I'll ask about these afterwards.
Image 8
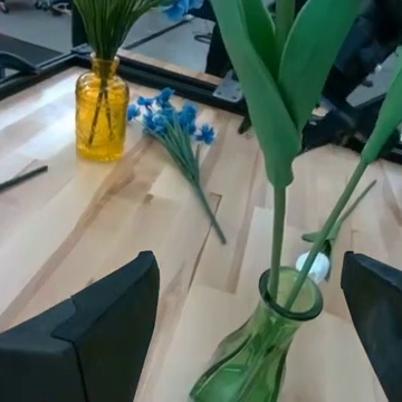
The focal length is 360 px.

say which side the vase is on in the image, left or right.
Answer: left
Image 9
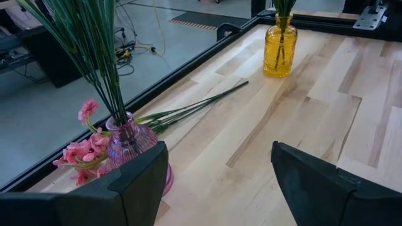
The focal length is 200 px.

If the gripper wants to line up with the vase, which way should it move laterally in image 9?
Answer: right
